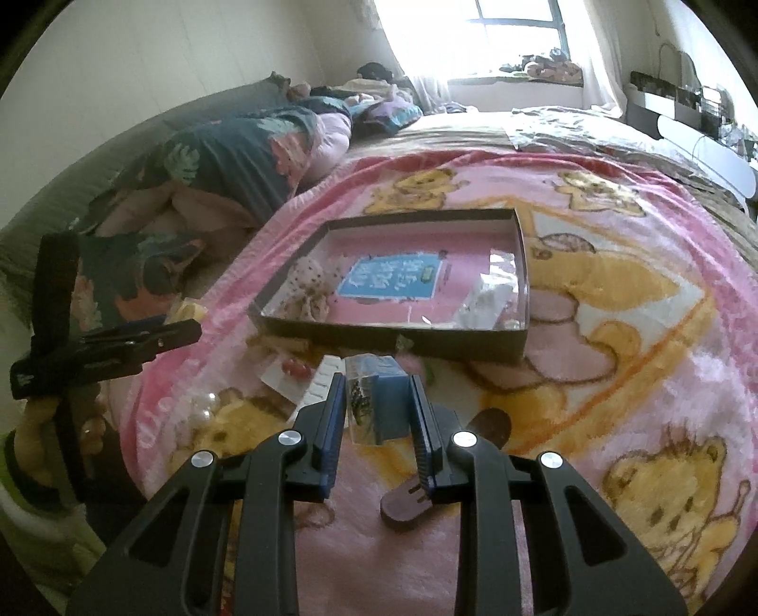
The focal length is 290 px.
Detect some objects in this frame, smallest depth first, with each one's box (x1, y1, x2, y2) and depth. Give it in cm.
1. clear plastic packet: [176, 392, 222, 449]; 25.1 cm
2. blue card: [337, 253, 441, 299]; 34.5 cm
3. dark floral blanket: [73, 97, 349, 235]; 51.2 cm
4. blue pillow: [357, 97, 423, 136]; 113.7 cm

